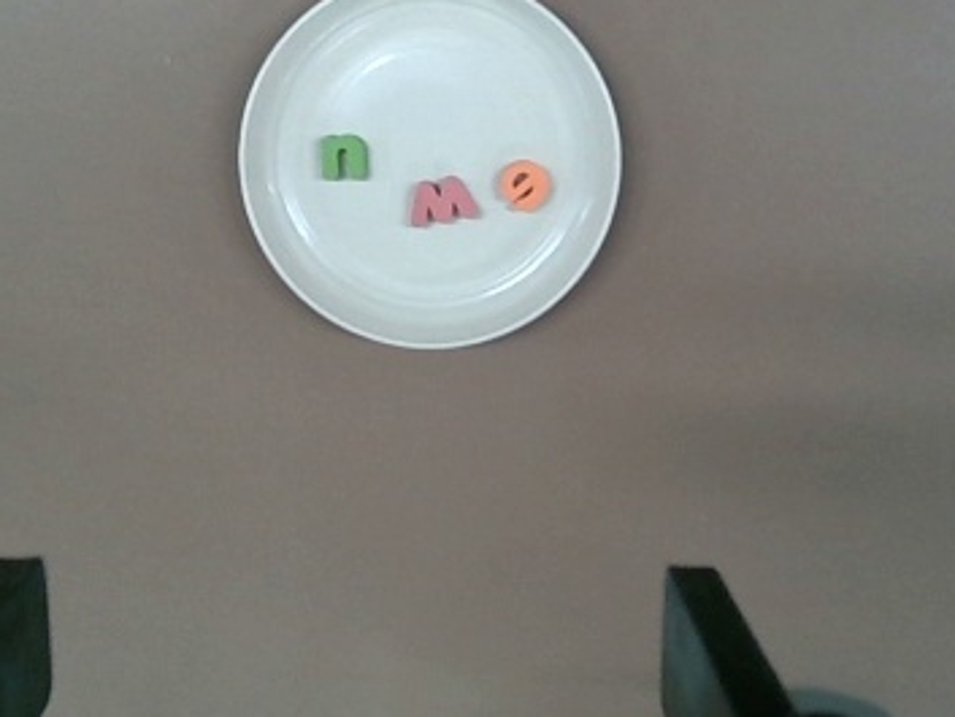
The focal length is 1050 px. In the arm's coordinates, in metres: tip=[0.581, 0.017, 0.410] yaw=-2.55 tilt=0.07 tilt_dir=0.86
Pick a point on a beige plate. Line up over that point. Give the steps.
Beige plate: pixel (428, 52)
Going straight down, the gripper lands at: (460, 215)
Offset right in the image ~ -0.016 m
Offset up in the image ~ 0.087 m
Image right, in the arm's axes = (cos(yaw), sin(yaw)) = (cos(-2.55), sin(-2.55)) = (-0.830, -0.558)
Image up, in the arm's axes = (-sin(yaw), cos(yaw)) = (0.558, -0.830)
Move = offset right * image right + offset up * image up = -0.016 * (-0.830, -0.558) + 0.087 * (0.558, -0.830) = (0.062, -0.063) m
Target = tip + move = (0.581, 0.017) + (0.062, -0.063) = (0.643, -0.046) m
Distance to move = sqrt(0.062**2 + (-0.063)**2) = 0.088 m
Lined up to begin with (within 0.02 m)? 0.088 >= 0.02, so no
